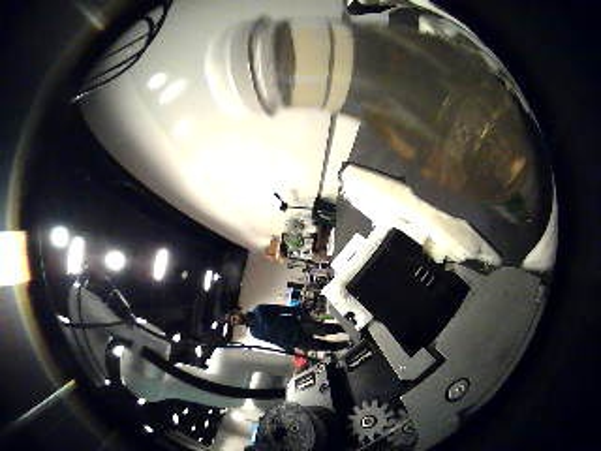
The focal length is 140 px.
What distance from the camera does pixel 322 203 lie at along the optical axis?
1.429 m

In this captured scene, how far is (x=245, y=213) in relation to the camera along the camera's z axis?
2.071 metres

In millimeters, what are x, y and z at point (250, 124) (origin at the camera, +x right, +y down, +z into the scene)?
(-290, -594, 745)

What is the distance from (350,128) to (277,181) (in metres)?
0.760

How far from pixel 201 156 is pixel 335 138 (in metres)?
1.119

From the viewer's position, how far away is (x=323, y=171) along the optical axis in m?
1.062

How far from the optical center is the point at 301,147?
0.868 meters

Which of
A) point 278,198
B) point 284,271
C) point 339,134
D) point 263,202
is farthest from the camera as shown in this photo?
point 284,271

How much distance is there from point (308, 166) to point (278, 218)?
1.148m

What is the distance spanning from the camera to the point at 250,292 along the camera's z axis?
5.247 meters

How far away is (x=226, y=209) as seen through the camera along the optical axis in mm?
2064

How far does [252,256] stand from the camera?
5712 millimetres

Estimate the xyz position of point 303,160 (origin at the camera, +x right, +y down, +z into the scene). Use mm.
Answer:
(35, -440, 977)

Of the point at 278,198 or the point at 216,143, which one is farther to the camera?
the point at 278,198

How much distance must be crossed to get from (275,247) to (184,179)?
71.48 inches

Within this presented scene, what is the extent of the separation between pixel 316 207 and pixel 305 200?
0.157 metres

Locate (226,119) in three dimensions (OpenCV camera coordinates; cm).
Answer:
(-44.8, -64.2, 71.1)

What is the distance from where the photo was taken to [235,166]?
44.67 inches

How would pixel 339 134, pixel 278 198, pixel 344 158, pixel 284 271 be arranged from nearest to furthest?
pixel 339 134 < pixel 344 158 < pixel 278 198 < pixel 284 271

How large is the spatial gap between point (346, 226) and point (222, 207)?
75.18 inches

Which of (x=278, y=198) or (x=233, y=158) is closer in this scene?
(x=233, y=158)

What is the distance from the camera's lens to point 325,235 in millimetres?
1659

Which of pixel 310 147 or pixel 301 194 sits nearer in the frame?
pixel 310 147
